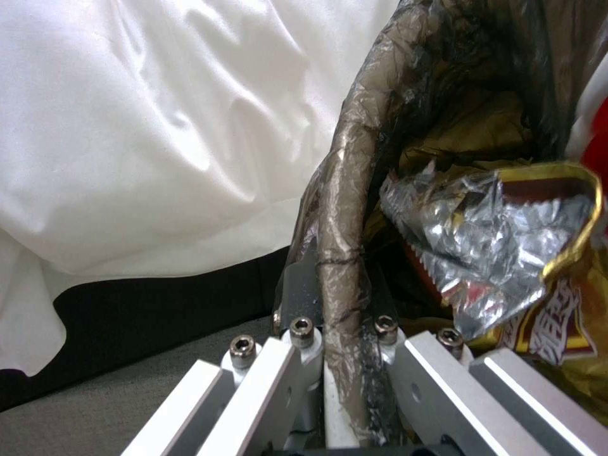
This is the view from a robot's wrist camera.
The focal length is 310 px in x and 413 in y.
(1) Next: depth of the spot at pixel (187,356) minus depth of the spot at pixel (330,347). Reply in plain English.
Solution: Roughly 31.7 centimetres.
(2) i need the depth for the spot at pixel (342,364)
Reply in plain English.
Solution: Roughly 9.4 centimetres.
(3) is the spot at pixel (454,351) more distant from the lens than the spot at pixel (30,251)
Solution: no
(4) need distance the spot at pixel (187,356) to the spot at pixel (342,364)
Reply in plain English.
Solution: I get 37.6 centimetres.
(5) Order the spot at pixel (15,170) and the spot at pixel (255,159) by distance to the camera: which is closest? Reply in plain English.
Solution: The spot at pixel (15,170), it seems.
